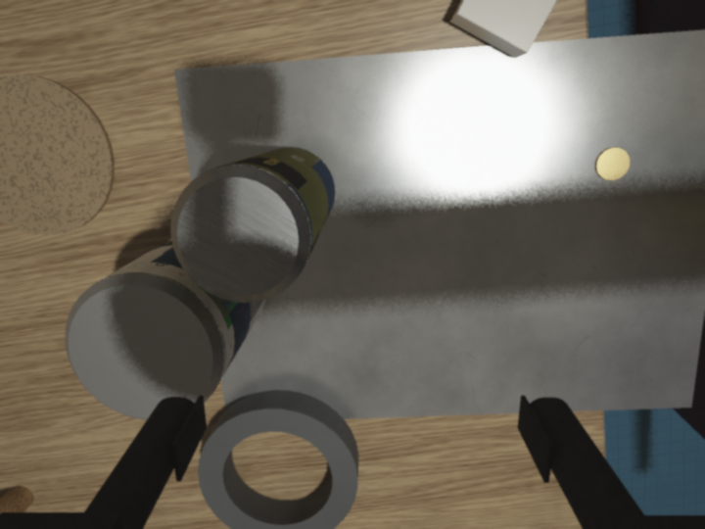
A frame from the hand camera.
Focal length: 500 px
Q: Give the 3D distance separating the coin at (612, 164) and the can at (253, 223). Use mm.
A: 229 mm.
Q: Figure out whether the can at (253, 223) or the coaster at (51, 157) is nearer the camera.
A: The can.
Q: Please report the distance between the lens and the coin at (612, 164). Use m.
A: 0.30 m.
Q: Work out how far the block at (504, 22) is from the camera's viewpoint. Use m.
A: 0.26 m.
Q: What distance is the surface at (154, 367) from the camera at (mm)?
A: 228 mm.
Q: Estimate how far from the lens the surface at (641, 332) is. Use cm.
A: 33 cm.
